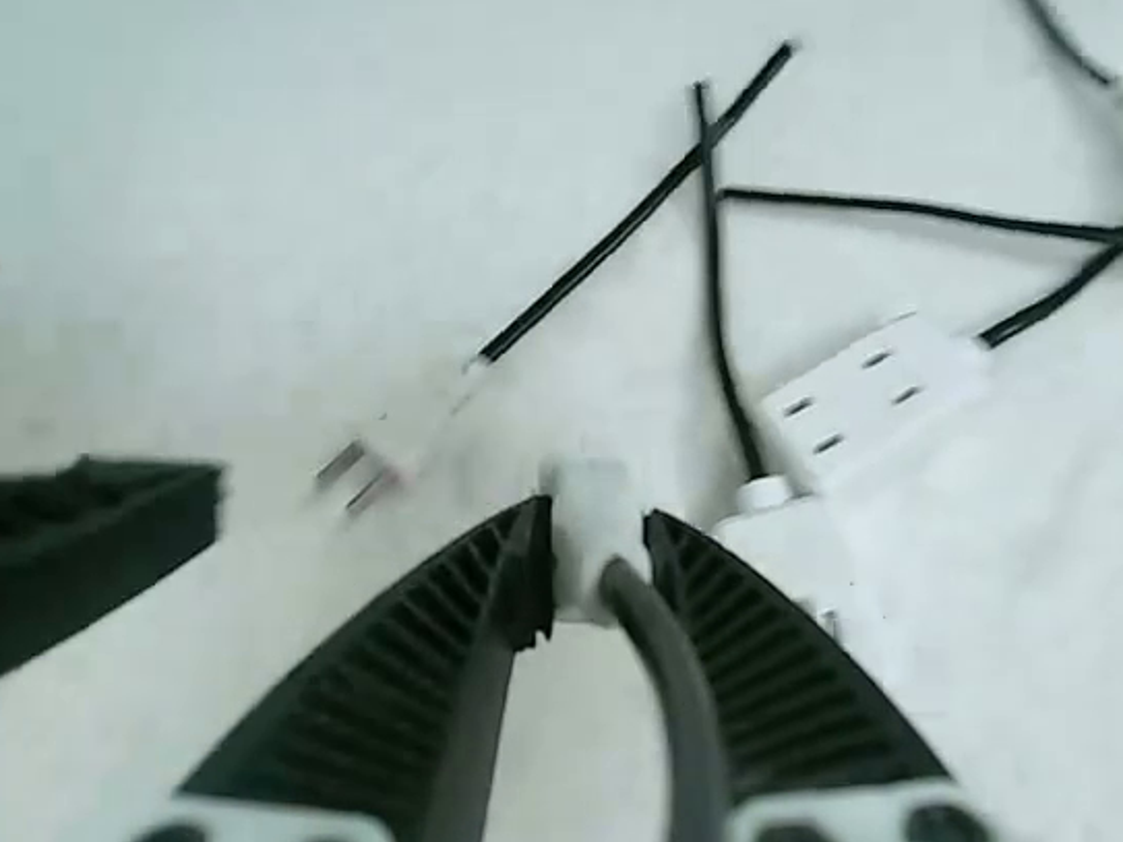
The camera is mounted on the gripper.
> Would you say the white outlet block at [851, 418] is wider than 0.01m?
yes
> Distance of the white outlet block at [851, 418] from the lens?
221mm
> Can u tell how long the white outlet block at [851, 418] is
55mm
